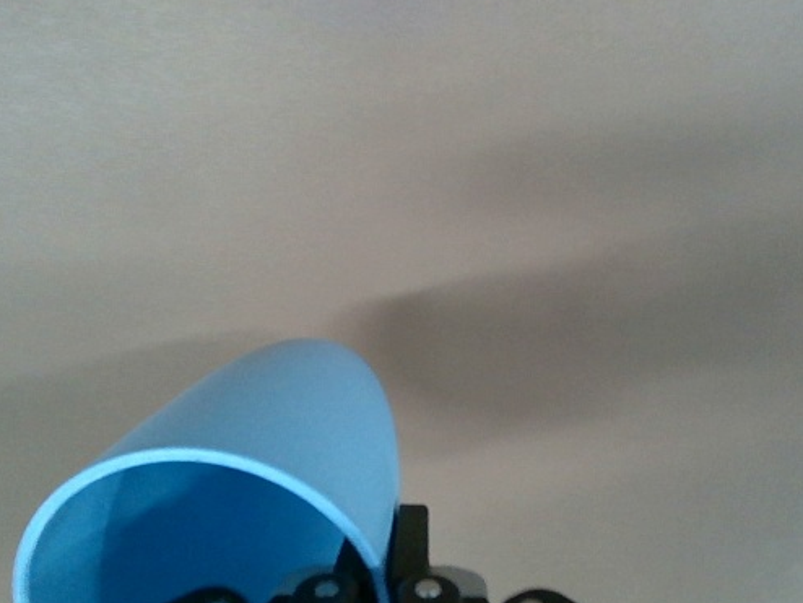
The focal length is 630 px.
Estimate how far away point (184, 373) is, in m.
0.299
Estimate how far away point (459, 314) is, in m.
0.296
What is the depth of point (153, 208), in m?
0.272
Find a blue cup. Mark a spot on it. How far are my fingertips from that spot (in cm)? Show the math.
Where the fingertips would meet: at (395, 543), depth ~ 16.4 cm
Blue cup: at (239, 490), depth ~ 19.9 cm
Forward = object depth - fingertip depth = 19.9 - 16.4 = 3.5 cm
Right of the fingertips ~ -5.1 cm
Down from the fingertips ~ -0.4 cm
Distance = sqrt(forward**2 + right**2 + down**2) = sqrt(3.5**2 + (-5.1)**2 + (-0.4)**2) = 6.2 cm
